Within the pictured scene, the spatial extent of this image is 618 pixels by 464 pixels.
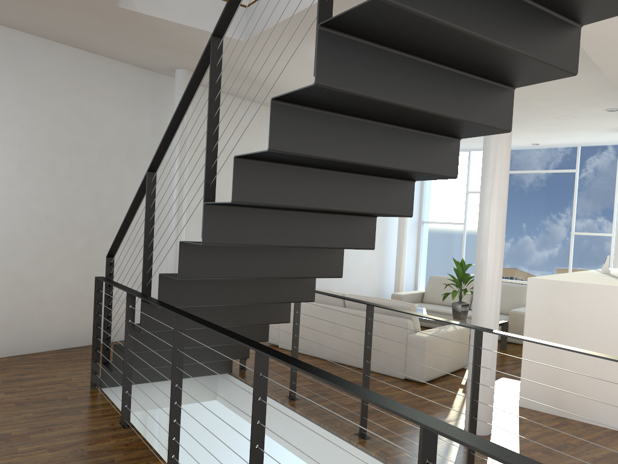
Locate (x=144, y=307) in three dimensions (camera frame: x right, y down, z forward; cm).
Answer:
(-85, 32, 277)

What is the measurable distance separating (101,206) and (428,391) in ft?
9.87

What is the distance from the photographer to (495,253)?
291cm

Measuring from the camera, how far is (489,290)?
2918 millimetres

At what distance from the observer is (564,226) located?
7461 mm

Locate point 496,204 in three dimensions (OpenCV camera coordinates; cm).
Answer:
(102, -22, 290)

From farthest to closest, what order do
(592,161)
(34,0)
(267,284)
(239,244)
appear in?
(592,161), (34,0), (267,284), (239,244)

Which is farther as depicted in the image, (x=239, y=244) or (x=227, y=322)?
(x=227, y=322)

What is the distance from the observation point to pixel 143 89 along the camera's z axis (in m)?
4.74

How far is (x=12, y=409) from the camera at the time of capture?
2.94 metres

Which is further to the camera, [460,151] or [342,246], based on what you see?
[460,151]

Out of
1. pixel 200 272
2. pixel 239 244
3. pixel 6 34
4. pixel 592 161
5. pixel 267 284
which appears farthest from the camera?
pixel 592 161

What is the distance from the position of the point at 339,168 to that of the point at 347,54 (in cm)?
59

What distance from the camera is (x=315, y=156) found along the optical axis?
1.83 meters

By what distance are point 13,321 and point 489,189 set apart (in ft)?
11.5

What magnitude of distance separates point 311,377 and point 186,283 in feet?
5.26

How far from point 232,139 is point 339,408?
3273mm

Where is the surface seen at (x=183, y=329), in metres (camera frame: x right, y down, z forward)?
(-0.52, 0.35, 2.23)

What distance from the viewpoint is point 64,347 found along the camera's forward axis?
14.2ft

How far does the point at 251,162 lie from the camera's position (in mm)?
1971

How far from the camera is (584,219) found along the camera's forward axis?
731cm

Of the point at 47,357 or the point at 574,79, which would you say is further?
the point at 574,79

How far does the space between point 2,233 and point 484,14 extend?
12.1 feet
